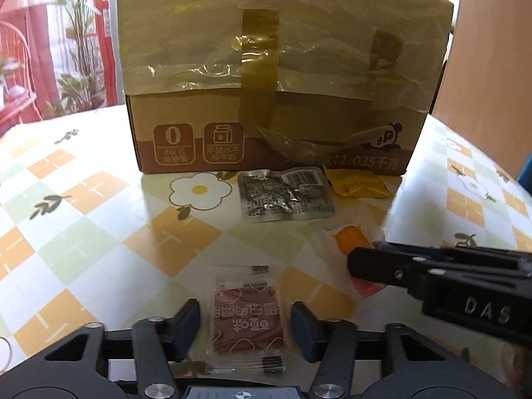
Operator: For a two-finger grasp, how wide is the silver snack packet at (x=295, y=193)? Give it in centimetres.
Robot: Approximately 7.6 cm
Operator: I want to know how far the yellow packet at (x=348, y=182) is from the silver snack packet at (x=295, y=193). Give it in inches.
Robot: Approximately 2.2 in
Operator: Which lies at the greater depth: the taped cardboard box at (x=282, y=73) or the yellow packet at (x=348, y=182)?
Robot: The yellow packet
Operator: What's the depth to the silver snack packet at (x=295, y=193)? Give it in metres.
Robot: Approximately 0.237 m
